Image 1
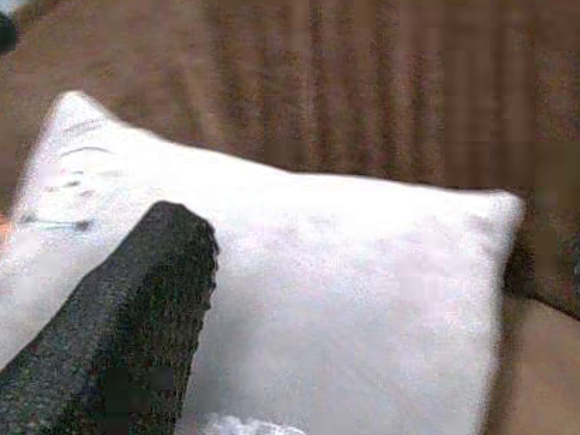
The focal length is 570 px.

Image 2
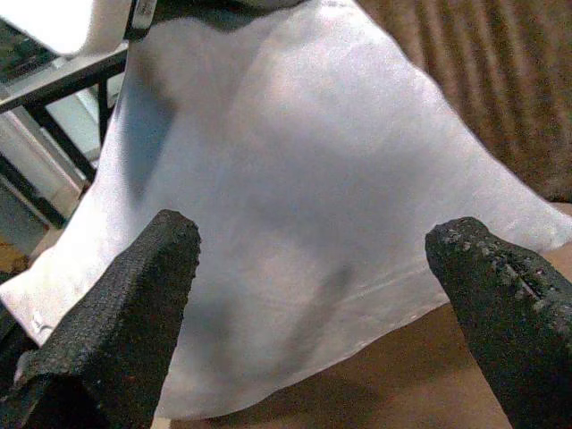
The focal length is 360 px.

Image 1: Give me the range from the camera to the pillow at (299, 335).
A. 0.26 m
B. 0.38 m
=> B
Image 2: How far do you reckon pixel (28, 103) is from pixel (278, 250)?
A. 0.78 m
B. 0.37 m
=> A
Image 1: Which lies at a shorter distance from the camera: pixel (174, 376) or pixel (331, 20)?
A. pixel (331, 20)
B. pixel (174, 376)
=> B
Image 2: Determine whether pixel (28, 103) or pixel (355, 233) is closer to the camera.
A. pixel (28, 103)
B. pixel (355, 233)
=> B
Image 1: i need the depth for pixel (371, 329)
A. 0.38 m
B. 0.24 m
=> A
